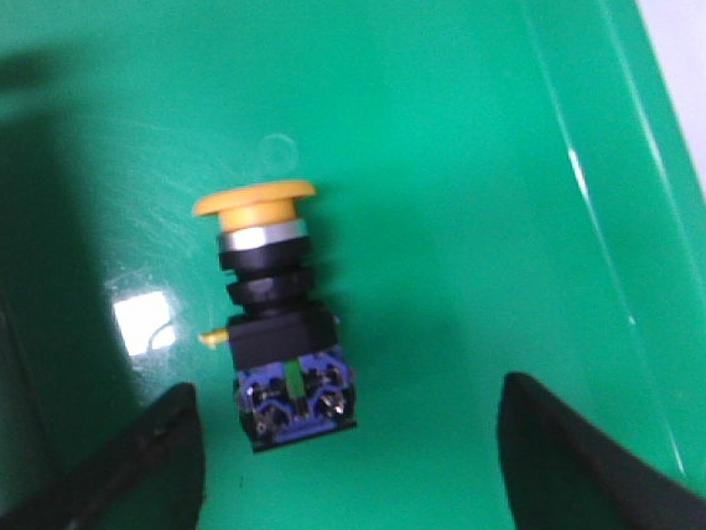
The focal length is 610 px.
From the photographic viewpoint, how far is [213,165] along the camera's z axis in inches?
8.38

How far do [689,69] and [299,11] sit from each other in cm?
15.7

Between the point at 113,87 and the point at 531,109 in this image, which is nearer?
the point at 113,87

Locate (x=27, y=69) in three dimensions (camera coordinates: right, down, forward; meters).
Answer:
(-0.106, -0.063, 0.198)

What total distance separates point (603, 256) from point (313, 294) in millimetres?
113

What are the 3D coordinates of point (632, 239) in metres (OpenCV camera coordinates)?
(0.103, -0.009, 0.227)

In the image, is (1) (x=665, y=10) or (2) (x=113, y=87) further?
(1) (x=665, y=10)

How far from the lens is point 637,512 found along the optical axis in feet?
0.233

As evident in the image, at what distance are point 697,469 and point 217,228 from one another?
197mm

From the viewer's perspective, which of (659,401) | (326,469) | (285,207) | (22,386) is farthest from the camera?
(659,401)

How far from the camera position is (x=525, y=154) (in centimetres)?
23.5

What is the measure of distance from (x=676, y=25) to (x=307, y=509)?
9.25 inches

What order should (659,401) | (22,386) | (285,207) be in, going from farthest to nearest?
(659,401) > (285,207) > (22,386)

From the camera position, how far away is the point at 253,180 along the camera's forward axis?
216 millimetres

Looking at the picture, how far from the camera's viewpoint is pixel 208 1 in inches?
8.53

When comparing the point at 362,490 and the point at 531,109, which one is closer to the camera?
the point at 362,490

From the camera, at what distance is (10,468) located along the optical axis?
135mm

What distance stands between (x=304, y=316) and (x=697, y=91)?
7.29 inches

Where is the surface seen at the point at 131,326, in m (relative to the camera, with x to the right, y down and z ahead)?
(-0.073, 0.020, 0.201)

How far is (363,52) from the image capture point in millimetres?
226

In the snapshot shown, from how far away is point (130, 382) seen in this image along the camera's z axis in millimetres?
200

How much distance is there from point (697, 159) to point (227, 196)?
0.616ft

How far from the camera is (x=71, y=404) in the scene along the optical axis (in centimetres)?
19.3
